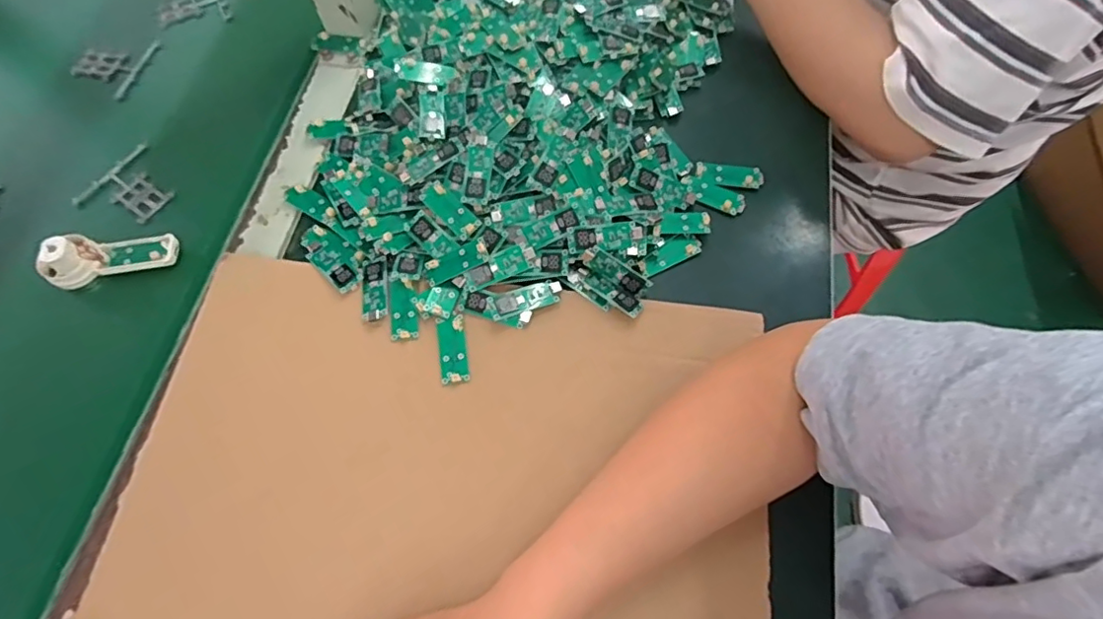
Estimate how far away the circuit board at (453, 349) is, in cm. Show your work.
Opposite edges: (449, 317), (456, 383)
Actual size ≈ 4.5 cm
Size in the image = √((456 - 449)² + (383 - 317)²) = 66 px
Focal length ≈ 560 px
Depth = focal length · actual size / size in the image = 560 · 4.5 / 66 = 38.2 cm
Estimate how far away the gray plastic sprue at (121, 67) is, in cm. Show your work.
Opposite edges: (157, 40), (114, 100)
Actual size ≈ 6.8 cm
Size in the image = √((157 - 114)² + (100 - 40)²) = 74 px
Depth = focal length · actual size / size in the image = 560 · 6.8 / 74 = 51.5 cm
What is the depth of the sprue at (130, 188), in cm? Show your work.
Opposite edges: (73, 205), (147, 144)
Actual size ≈ 7.9 cm
Size in the image = √((147 - 73)² + (205 - 144)²) = 96 px
Depth = focal length · actual size / size in the image = 560 · 7.9 / 96 = 46.1 cm
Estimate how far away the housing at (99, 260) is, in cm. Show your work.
Opposite edges: (34, 262), (177, 261)
Actual size ≈ 10.7 cm
Size in the image = √((177 - 34)² + (262 - 261)²) = 143 px
Depth = focal length · actual size / size in the image = 560 · 10.7 / 143 = 41.9 cm
